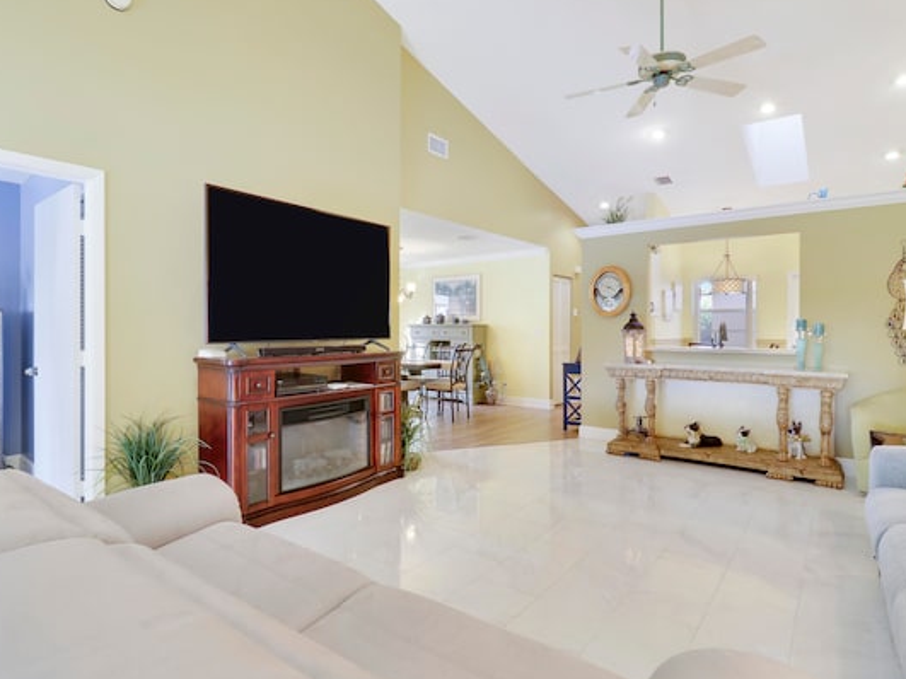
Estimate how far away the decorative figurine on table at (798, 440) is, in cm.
447.7
